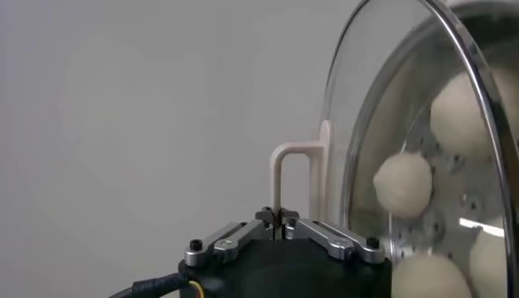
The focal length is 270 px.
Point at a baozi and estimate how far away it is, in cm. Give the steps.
Pixel: (403, 180)
Edge pixels: (403, 153), (403, 218)
Span in the image = 218 − 153 = 65 px
True span ≈ 7.6 cm
Depth = focal length × true span / span in the image = 270 × 7.6 / 65 = 31.6 cm
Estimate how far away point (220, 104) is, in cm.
54.1
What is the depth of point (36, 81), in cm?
51.3
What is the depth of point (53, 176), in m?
0.55
